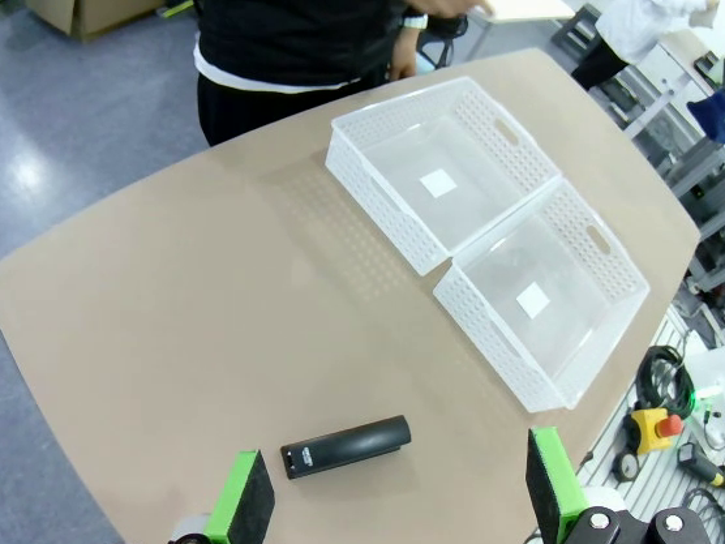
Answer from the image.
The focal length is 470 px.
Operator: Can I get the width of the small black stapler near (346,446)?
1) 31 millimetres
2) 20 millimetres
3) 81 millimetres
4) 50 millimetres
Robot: 1)
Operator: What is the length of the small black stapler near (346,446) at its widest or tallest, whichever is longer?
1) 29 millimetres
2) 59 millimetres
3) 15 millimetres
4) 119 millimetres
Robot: 4)
